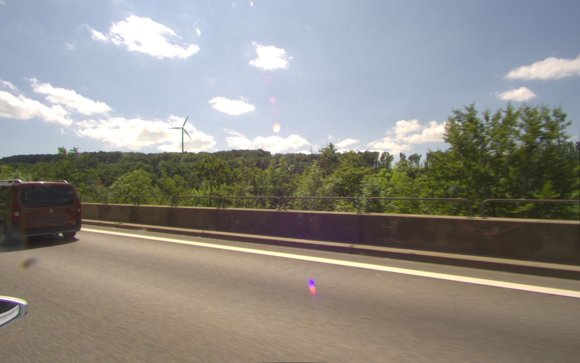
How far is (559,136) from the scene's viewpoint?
11.0 m

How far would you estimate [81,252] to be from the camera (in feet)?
24.0

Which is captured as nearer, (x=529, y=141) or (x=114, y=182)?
(x=529, y=141)

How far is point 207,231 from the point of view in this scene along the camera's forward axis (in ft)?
31.7

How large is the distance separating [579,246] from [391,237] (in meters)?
3.30

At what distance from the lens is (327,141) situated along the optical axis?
20.0 meters

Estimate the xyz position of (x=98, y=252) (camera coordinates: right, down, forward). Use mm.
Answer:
(-4677, 1525, 7225)

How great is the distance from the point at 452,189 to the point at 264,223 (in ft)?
27.9

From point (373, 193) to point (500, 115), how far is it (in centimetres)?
562

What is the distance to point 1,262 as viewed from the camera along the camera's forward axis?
6262mm

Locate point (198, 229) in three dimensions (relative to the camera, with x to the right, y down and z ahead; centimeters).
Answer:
(-316, 140, 1026)

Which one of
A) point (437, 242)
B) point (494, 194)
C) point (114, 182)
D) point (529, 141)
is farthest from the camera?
point (114, 182)

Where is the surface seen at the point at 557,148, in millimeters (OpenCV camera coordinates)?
(9425, -1289, 10478)

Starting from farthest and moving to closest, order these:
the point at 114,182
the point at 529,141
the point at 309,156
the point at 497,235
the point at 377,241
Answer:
the point at 114,182 > the point at 309,156 > the point at 529,141 > the point at 377,241 > the point at 497,235

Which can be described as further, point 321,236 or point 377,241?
point 321,236

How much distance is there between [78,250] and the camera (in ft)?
24.6

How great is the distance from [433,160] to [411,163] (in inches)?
309

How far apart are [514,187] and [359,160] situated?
1013cm

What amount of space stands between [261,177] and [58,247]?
10.5 m

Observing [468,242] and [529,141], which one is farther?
[529,141]

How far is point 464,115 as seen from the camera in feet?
41.4

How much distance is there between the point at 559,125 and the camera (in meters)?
10.8

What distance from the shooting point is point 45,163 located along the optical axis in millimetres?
38441
